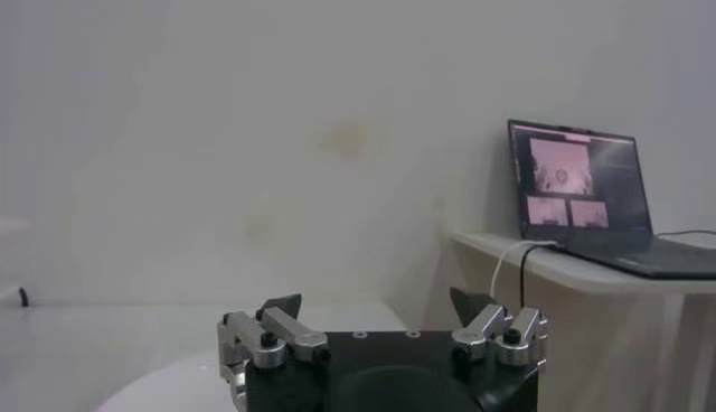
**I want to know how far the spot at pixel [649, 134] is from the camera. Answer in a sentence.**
The z-distance from the camera to the spot at pixel [649, 134] is 922 mm.

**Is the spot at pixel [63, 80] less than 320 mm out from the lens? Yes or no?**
no

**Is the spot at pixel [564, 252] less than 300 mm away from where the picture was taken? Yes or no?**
no

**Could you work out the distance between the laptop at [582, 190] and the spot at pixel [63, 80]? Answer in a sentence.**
The Euclidean distance from the laptop at [582, 190] to the spot at pixel [63, 80] measures 1004 mm.

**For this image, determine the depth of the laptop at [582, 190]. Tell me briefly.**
The scene depth at the laptop at [582, 190] is 803 mm.

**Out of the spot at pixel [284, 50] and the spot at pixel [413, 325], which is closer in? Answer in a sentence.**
The spot at pixel [284, 50] and the spot at pixel [413, 325] differ in depth, and the closer of them is the spot at pixel [284, 50].

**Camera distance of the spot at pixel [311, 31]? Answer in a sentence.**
The camera is separated from the spot at pixel [311, 31] by 669 mm.

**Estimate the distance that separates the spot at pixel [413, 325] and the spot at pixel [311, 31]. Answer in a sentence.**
The distance of the spot at pixel [413, 325] from the spot at pixel [311, 31] is about 620 mm.

